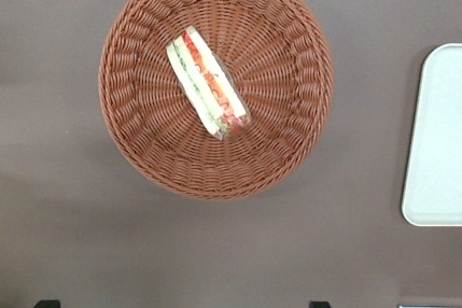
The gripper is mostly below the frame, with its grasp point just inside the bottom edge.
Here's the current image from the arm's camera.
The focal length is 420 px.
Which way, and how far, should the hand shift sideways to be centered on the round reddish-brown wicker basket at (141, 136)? 9.2 centimetres left
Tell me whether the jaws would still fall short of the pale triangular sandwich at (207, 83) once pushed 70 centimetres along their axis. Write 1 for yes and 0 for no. 0
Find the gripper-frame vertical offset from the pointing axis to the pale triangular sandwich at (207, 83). 10.2 centimetres up
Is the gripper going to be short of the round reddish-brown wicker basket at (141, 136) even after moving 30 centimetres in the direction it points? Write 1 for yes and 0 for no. 1
